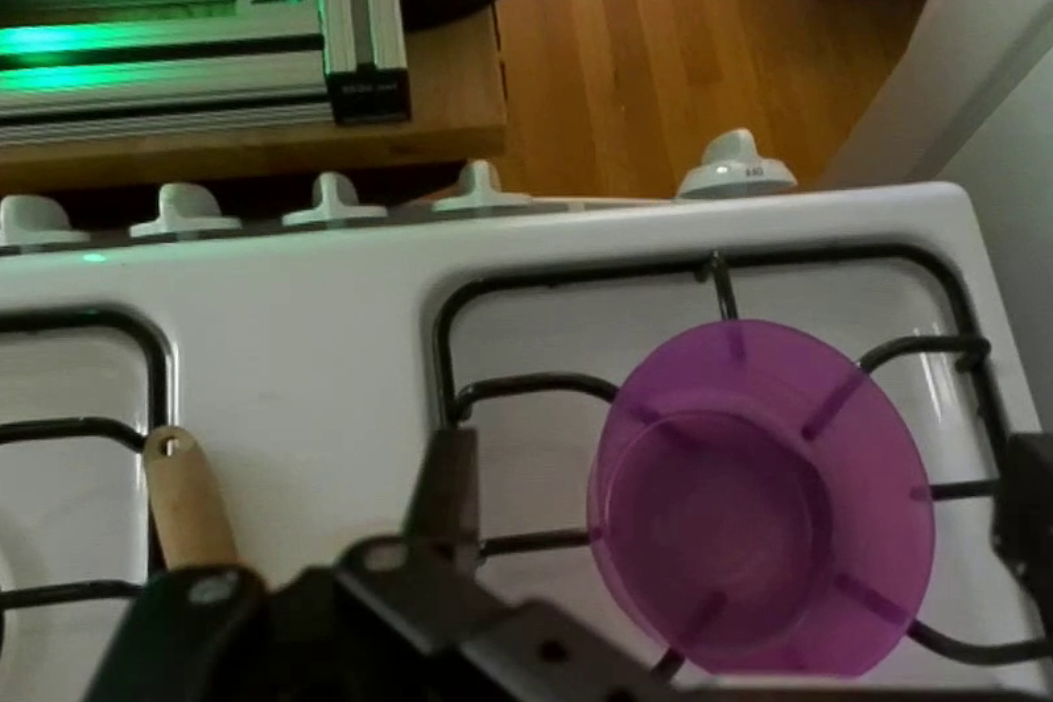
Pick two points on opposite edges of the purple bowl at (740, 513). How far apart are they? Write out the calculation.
Real span ~ 12.0 cm
Opposite edges: (587, 494), (932, 501)
Apparent span = sqrt((932 - 587)**2 + (501 - 494)**2) = 345 px
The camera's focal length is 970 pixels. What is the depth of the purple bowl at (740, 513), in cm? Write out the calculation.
Distance from the camera = focal length * real span / apparent span = 970 * 12.0 / 345 = 33.7 cm
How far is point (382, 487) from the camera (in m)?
0.369
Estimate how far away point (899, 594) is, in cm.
32.2
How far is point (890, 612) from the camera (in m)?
0.318
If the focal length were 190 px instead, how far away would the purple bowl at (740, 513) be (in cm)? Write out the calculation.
Distance from the camera = focal length * real span / apparent span = 190 * 12.0 / 345 = 6.6 cm
